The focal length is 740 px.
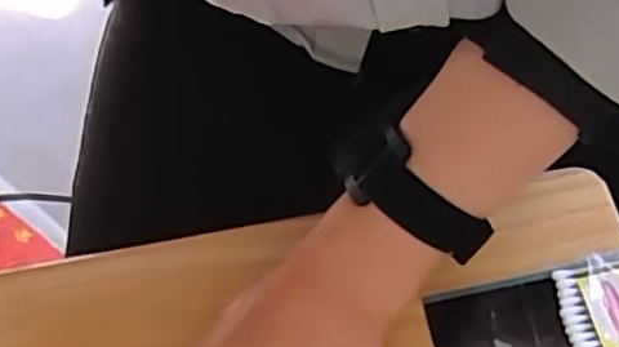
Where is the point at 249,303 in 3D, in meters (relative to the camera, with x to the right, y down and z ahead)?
(-0.027, 0.059, 0.352)

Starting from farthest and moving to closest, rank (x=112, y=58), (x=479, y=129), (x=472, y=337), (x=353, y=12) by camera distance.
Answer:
(x=112, y=58) → (x=472, y=337) → (x=479, y=129) → (x=353, y=12)

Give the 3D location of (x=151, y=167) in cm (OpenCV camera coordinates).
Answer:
(-10.1, -0.5, 50.0)

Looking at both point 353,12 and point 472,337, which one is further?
point 472,337

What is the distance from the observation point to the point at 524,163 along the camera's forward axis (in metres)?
0.32

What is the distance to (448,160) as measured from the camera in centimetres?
33.2

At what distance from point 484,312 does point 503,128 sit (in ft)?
0.33

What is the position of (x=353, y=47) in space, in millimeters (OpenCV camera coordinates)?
(26, -74, 428)

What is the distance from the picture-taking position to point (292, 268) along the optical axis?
0.35m

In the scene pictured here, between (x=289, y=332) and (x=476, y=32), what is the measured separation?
151 mm

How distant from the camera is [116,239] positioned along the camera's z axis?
49.2 cm

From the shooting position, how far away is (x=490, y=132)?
0.33 m

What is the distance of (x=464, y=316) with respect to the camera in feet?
1.21

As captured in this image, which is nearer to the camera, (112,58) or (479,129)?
(479,129)

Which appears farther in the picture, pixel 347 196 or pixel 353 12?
pixel 347 196

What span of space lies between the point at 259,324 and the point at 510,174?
12.9 cm

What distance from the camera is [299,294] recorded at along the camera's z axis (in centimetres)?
33.5

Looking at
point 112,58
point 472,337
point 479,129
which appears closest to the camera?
point 479,129

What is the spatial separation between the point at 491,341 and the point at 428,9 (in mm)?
168

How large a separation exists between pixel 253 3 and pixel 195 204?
0.24 m

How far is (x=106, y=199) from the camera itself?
49.3 centimetres

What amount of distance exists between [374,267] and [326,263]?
2.1 cm

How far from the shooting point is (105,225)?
0.49 m
